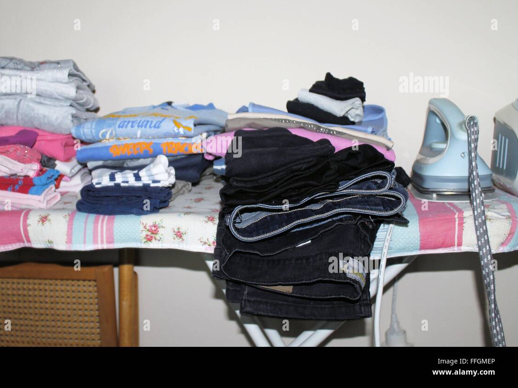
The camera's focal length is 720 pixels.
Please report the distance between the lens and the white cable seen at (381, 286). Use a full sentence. From the lens, the white cable seen at (381, 286) is about 110.5 centimeters away.
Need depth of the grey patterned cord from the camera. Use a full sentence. The grey patterned cord has a depth from the camera of 105.7 centimeters.
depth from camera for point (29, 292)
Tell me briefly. The z-distance from the camera to point (29, 292) is 142.2 centimeters.
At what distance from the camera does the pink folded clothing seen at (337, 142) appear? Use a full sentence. The picture puts the pink folded clothing seen at (337, 142) at a depth of 115.2 centimeters.
